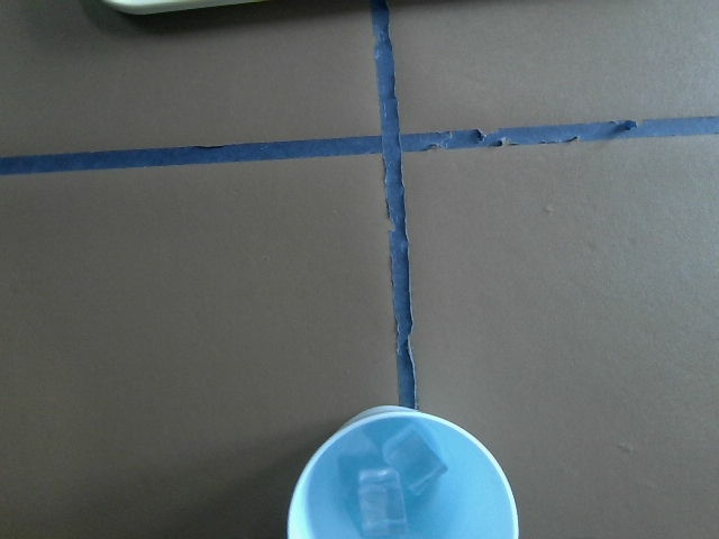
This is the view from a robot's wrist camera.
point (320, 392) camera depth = 26.1 centimetres.
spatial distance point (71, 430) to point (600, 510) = 26.4 centimetres.
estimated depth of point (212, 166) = 27.4 centimetres.
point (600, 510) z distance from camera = 25.4 centimetres.
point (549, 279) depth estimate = 26.8 centimetres.
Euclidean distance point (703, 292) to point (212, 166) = 26.4 centimetres.
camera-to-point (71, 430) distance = 25.8 centimetres.
